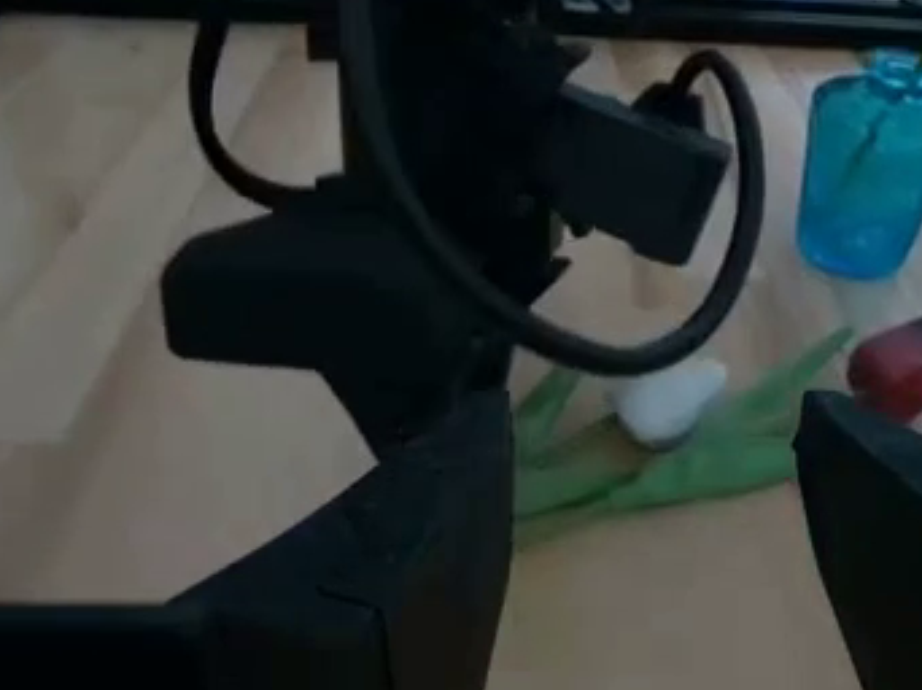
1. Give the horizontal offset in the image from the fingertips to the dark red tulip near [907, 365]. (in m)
0.108 m right.
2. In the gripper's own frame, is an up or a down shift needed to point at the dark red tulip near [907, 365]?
Down.
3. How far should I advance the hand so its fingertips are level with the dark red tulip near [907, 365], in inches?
About 7.6 in.
